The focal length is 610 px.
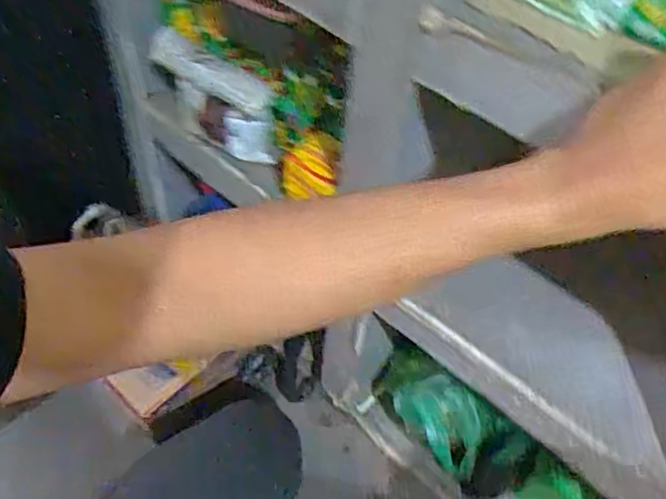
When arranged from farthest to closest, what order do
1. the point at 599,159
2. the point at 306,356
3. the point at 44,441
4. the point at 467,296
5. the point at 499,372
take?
the point at 306,356, the point at 44,441, the point at 467,296, the point at 499,372, the point at 599,159

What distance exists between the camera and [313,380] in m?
0.948

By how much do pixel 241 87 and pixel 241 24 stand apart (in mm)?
76

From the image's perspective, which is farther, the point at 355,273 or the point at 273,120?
the point at 273,120

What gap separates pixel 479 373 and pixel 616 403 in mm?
148

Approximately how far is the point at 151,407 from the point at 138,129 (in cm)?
41.0

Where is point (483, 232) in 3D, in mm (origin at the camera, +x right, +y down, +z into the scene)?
(84, -9, 341)

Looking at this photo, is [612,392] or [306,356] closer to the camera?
[612,392]

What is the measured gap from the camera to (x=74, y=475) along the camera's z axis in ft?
2.692

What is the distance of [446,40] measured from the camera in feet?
1.453

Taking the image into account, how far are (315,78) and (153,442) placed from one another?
54.6 centimetres

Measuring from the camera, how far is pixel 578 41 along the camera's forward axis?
0.461m

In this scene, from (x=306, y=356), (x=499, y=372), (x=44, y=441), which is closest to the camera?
(x=499, y=372)

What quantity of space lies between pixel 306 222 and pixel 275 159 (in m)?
0.459

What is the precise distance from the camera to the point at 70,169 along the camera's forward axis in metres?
1.017

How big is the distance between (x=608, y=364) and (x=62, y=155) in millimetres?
855

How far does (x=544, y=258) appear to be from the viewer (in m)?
0.656

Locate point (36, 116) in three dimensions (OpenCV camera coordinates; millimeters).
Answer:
(-462, -207, 954)

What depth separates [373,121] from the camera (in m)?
0.684

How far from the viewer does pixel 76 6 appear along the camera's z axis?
2.475 ft

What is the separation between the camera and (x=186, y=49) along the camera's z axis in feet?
2.494

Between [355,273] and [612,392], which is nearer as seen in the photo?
[355,273]

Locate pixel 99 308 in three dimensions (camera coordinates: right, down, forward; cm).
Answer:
(-12.9, 3.2, 33.8)
